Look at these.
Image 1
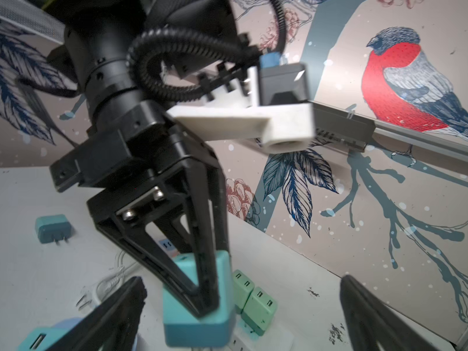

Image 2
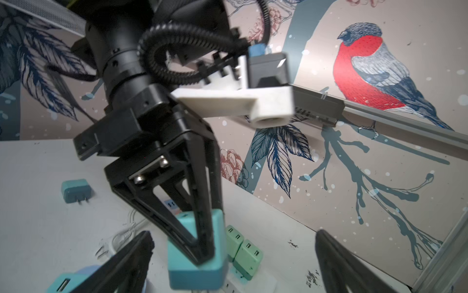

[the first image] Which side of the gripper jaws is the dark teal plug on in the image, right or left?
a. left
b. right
a.
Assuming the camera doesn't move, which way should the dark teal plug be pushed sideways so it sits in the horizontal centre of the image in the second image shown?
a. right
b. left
a.
